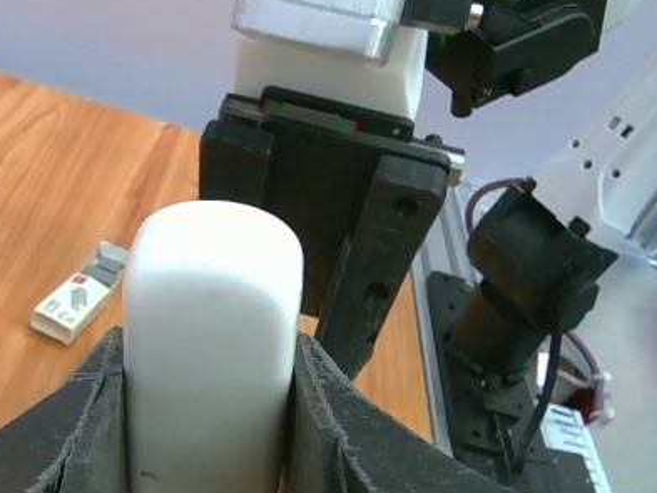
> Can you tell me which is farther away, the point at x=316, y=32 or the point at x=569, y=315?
point at x=569, y=315
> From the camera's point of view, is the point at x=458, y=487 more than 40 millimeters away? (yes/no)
yes
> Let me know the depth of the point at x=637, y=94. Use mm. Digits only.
491
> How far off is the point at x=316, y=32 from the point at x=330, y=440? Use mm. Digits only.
123
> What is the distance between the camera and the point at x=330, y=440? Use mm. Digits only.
91
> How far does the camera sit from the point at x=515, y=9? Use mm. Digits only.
313
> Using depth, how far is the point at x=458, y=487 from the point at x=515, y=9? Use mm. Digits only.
273
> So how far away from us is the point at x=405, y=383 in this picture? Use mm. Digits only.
559
